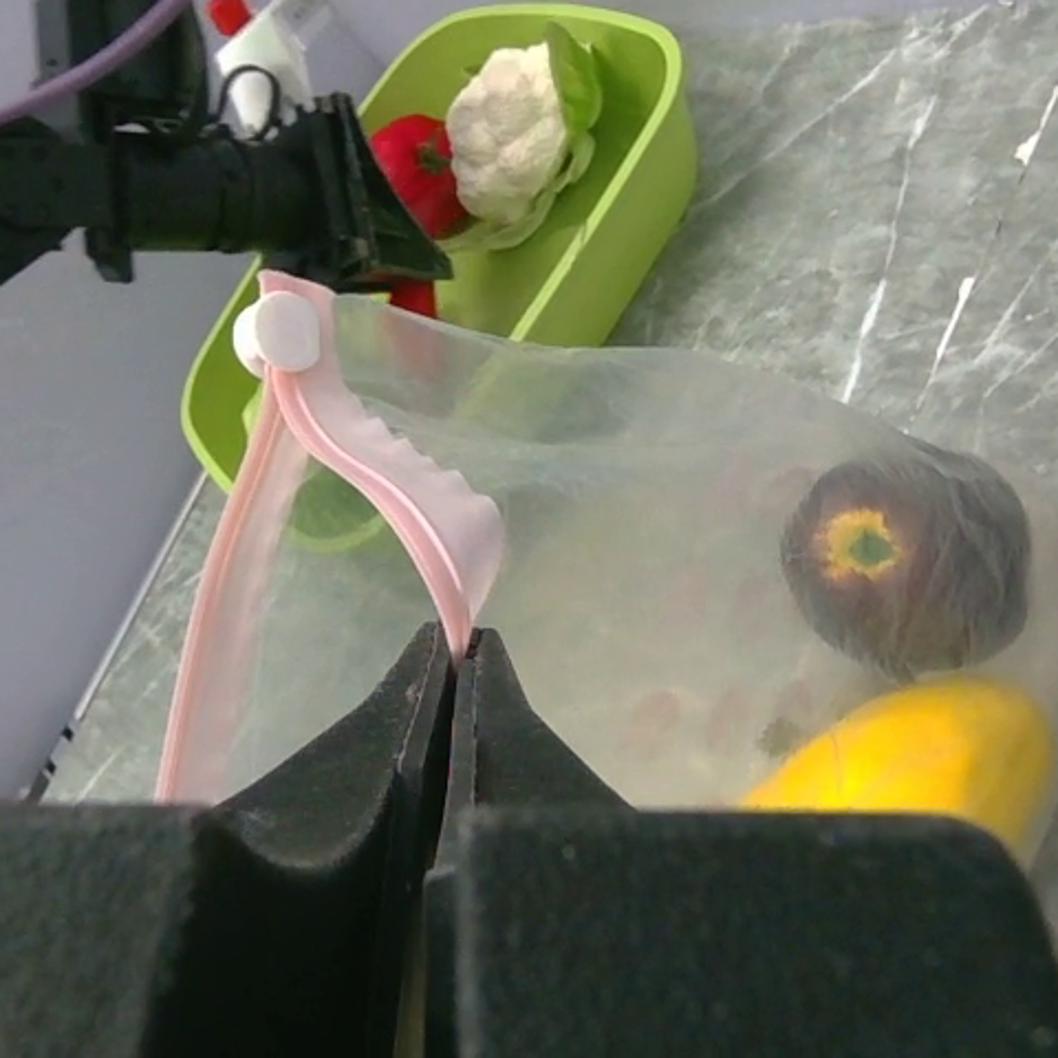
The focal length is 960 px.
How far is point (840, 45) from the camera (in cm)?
54.2
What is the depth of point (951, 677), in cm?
29.4
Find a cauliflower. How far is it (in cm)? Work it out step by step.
Position in the image: (527, 104)
Edge pixels: (462, 93), (568, 182)
Apparent size = √((568 − 462)² + (182 − 93)²) = 138 px
Actual size ≈ 8.6 cm
Distance from the camera = focal length × actual size ÷ apparent size = 960 × 8.6 ÷ 138 = 59.8 cm
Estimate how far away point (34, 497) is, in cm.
73.3
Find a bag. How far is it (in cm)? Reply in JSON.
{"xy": [858, 704], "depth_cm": 29.4}
